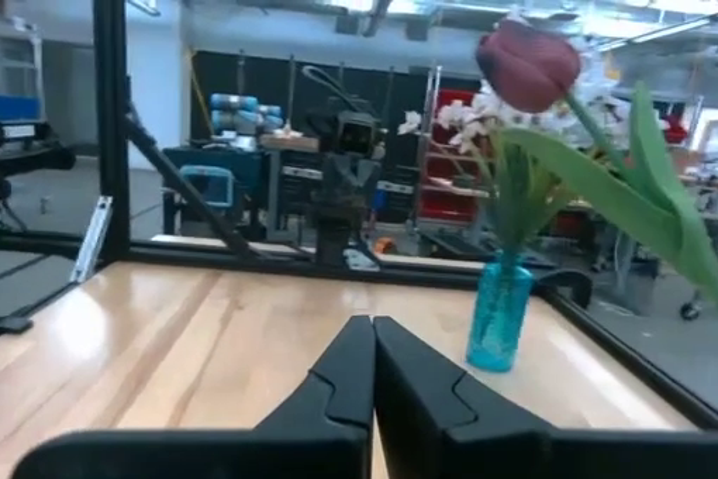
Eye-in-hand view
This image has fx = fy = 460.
If the camera may only move in a straight line, which of the broad green leaf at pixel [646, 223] or the blue vase is the shorter trip to bump?
the broad green leaf
In a camera coordinate system whose z axis points into the scene, would the blue vase sit at a lower z than the broad green leaf?
no
If the two vertical halves of the frame changed places, would the blue vase be found to the right of the centre line?
no
